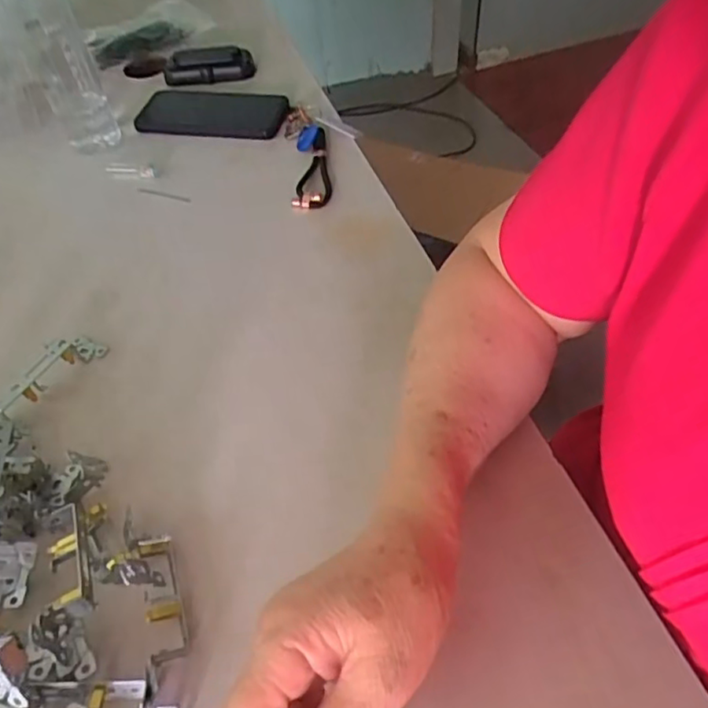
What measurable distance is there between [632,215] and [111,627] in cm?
35.5

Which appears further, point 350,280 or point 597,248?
point 350,280

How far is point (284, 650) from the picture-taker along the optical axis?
23.7cm

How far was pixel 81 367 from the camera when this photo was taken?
1.513ft

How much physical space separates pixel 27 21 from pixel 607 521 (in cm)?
64.4

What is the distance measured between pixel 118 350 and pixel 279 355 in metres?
0.131

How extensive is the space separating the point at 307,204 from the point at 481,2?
2.105 m

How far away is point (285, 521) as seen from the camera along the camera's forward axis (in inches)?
15.09

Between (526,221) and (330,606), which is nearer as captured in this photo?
(330,606)

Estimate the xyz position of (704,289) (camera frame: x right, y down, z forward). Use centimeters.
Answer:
(13.7, -2.5, 23.2)

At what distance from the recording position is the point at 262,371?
44.9 cm

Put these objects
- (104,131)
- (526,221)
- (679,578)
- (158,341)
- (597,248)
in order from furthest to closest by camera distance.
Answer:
(104,131)
(158,341)
(526,221)
(597,248)
(679,578)

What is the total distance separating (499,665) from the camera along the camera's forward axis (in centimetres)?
31.3

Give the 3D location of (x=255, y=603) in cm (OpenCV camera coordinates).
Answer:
(-5.8, 14.7, 34.9)

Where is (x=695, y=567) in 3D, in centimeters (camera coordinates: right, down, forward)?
(13.6, 8.5, 23.7)

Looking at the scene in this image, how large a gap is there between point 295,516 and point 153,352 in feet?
0.590

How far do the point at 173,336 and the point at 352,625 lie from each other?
29.6cm

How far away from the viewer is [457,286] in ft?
1.306

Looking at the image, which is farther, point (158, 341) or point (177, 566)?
point (158, 341)

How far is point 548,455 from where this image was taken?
0.390 metres

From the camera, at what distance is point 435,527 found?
11.12 inches

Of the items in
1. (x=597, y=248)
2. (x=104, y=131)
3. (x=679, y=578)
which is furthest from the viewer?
(x=104, y=131)

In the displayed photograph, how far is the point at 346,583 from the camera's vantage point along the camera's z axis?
255mm
